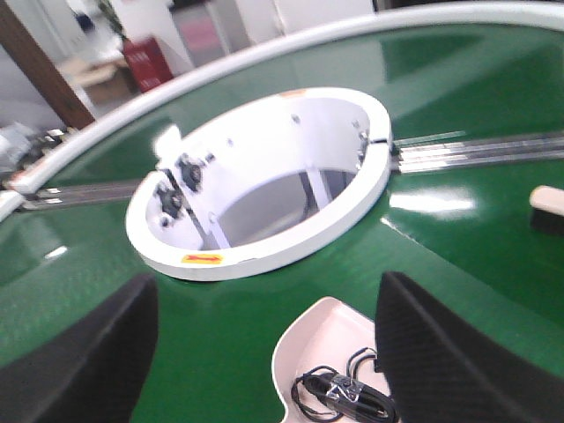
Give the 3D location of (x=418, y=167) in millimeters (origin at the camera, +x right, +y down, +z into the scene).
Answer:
(274, -46, 800)

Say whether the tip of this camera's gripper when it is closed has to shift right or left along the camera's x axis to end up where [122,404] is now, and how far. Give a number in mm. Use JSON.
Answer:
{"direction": "left", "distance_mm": 33}

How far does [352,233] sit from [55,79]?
1567mm

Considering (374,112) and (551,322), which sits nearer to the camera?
(551,322)

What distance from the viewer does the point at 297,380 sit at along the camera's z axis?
511mm

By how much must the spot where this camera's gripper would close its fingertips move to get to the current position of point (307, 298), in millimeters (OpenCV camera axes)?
(57, 123, 511)

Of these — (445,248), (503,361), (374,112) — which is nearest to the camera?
(503,361)

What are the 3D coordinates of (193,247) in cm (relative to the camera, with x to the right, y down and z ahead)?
(-18.2, 13.2, 106.0)

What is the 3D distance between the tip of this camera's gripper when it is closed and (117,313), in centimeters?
4.1

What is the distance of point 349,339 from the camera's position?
0.551m

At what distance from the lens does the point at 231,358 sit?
0.593 m

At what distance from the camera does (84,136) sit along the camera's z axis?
148.9 centimetres

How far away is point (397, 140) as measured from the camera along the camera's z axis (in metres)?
0.898

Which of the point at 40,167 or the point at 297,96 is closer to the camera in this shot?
the point at 297,96

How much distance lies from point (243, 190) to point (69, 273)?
50.3cm

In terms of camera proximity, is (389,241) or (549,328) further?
(389,241)

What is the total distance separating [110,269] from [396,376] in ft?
2.402

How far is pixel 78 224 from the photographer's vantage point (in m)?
1.052

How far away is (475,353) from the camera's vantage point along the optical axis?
8.2 centimetres

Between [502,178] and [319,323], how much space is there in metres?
0.388

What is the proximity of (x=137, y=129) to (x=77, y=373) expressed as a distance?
4.895ft

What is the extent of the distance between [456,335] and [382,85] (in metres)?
1.115

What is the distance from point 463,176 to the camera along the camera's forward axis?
73.9 centimetres

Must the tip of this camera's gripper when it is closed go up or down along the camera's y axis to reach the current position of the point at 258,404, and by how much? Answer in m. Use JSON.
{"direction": "down", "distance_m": 0.224}

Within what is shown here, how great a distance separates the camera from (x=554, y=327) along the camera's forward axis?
0.485m

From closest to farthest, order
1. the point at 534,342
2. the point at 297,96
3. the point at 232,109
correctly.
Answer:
the point at 534,342 → the point at 297,96 → the point at 232,109

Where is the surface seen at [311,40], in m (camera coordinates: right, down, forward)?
(0.157, -0.553, 1.590)
